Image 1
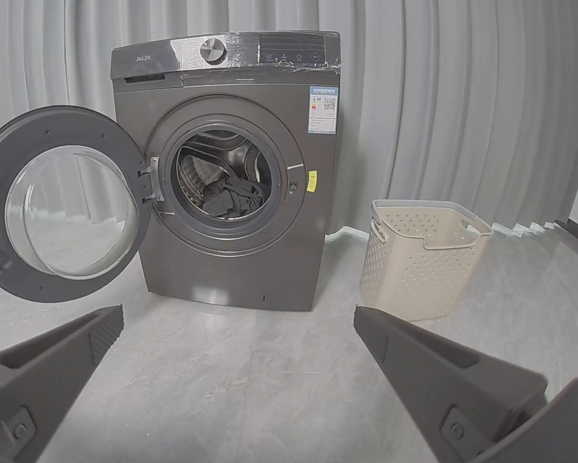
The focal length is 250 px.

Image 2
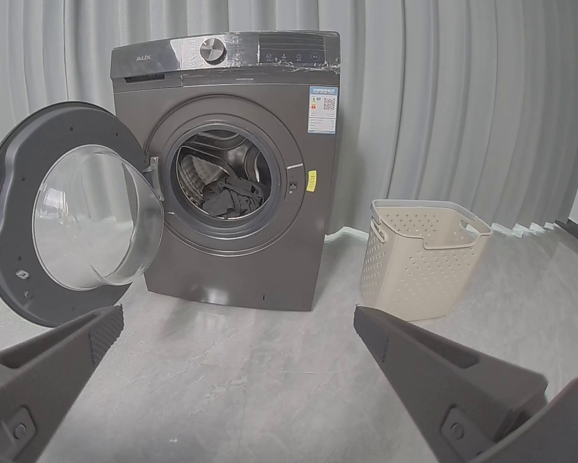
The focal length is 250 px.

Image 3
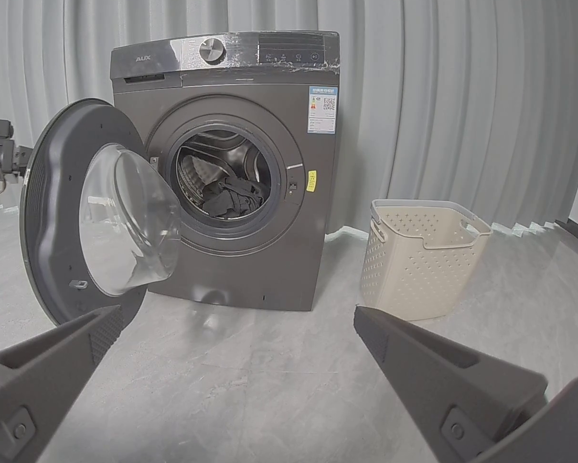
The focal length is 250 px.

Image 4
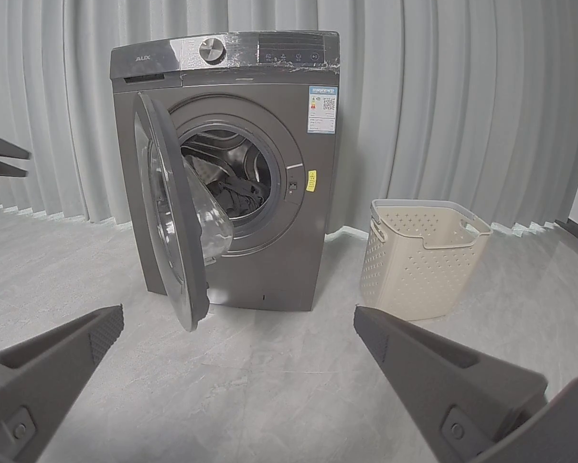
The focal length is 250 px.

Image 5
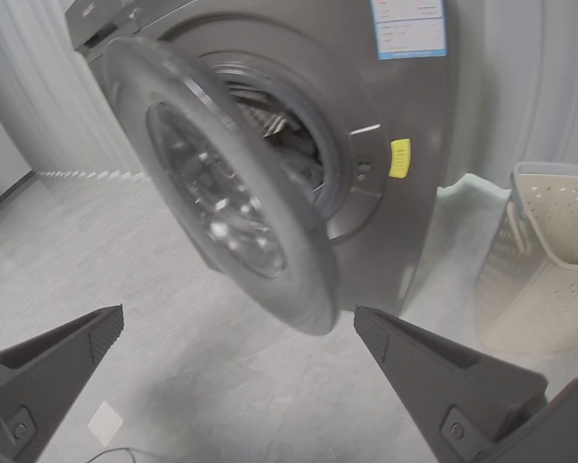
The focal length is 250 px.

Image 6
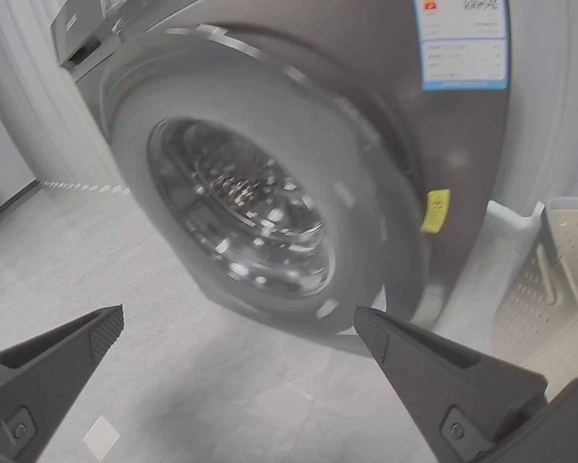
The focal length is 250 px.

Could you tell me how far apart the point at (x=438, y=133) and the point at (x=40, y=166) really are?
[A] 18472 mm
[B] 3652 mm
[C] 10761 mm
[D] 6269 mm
[B] 3652 mm
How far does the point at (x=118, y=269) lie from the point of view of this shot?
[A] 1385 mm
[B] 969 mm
[B] 969 mm
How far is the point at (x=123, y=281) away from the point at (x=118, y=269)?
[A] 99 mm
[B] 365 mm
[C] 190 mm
[A] 99 mm
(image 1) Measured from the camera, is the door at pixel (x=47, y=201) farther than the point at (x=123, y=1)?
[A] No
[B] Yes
[B] Yes
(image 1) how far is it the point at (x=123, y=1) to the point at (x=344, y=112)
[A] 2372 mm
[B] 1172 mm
[B] 1172 mm
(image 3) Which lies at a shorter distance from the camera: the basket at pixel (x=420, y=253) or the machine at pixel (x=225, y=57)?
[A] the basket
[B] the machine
[B] the machine
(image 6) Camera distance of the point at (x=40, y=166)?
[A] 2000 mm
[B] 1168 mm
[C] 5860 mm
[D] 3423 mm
[A] 2000 mm
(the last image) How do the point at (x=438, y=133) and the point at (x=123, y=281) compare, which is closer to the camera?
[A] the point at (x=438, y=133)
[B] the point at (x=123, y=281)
[A] the point at (x=438, y=133)
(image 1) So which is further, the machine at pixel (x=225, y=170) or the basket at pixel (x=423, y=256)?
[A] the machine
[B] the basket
[A] the machine
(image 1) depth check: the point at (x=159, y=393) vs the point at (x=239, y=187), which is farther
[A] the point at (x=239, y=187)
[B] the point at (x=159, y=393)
[A] the point at (x=239, y=187)
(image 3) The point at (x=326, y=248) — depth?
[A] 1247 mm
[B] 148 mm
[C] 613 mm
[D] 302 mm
[A] 1247 mm
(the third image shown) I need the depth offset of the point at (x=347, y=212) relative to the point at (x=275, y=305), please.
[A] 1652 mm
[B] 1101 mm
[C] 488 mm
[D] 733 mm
[C] 488 mm
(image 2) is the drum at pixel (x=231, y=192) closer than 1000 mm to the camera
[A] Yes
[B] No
[A] Yes
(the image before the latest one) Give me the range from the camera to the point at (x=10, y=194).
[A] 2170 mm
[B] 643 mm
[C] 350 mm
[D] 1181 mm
[A] 2170 mm
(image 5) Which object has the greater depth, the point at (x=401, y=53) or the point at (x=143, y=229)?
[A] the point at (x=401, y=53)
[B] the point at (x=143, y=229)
[B] the point at (x=143, y=229)
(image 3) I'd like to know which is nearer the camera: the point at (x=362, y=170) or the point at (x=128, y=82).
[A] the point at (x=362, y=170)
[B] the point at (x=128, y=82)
[B] the point at (x=128, y=82)
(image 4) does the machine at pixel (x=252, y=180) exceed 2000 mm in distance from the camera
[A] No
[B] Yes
[A] No
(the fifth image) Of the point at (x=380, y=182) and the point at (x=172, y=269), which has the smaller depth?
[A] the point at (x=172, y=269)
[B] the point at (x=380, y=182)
[B] the point at (x=380, y=182)
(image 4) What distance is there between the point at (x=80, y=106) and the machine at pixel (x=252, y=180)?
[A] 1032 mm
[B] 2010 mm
[A] 1032 mm
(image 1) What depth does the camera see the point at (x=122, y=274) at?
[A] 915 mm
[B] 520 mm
[A] 915 mm
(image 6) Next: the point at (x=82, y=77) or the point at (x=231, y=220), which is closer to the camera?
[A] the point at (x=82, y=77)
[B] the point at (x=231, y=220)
[A] the point at (x=82, y=77)
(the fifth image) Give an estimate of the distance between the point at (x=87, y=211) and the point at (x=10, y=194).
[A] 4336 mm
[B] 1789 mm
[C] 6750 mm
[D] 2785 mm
[D] 2785 mm
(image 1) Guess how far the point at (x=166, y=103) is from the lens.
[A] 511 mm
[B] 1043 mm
[A] 511 mm
